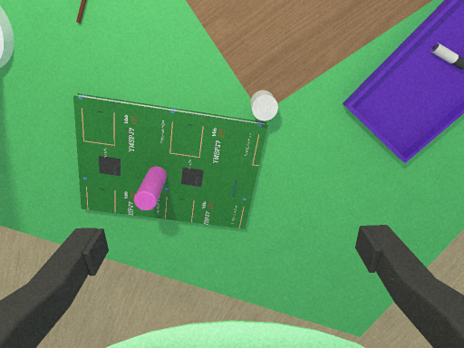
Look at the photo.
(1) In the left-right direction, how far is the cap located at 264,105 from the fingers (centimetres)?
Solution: 3.8 cm right.
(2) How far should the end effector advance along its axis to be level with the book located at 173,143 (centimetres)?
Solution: 25.7 cm.
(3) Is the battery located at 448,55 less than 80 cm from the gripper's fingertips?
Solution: Yes.
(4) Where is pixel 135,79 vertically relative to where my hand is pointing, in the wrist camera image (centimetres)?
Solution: 2.3 cm up.
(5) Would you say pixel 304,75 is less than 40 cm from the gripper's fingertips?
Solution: Yes.
